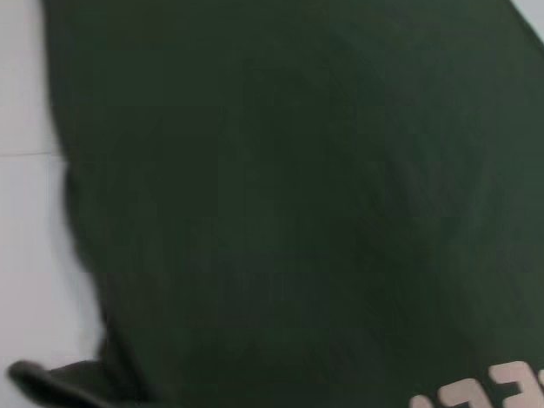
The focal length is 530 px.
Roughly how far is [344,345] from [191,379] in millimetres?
94

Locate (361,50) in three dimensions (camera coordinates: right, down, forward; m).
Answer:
(0.083, -0.143, 0.496)

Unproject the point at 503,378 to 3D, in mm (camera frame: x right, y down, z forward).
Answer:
(146, 110, 337)

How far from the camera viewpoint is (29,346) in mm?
273

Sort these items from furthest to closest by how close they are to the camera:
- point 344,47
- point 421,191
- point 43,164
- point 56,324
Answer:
point 344,47 → point 421,191 → point 43,164 → point 56,324

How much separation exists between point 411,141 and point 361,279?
0.15 meters

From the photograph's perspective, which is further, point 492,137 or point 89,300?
point 492,137

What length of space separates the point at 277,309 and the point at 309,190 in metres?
0.10

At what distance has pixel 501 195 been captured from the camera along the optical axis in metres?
0.43

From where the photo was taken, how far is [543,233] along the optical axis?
0.42 meters

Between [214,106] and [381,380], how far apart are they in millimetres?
228

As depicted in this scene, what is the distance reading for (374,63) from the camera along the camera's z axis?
0.49 metres

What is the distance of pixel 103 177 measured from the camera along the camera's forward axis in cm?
34.3

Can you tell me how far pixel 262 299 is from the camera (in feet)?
1.06

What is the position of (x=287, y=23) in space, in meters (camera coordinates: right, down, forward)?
(0.014, -0.167, 0.490)

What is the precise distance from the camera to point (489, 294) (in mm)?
373

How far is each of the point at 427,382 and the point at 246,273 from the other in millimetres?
127

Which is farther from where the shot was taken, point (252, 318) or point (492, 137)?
point (492, 137)

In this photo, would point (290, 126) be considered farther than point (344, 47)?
No

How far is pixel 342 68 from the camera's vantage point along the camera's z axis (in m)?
0.47

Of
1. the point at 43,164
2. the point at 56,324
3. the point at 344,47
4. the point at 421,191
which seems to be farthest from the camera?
the point at 344,47

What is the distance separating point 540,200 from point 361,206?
0.548 feet

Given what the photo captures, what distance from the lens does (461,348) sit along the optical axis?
0.34m
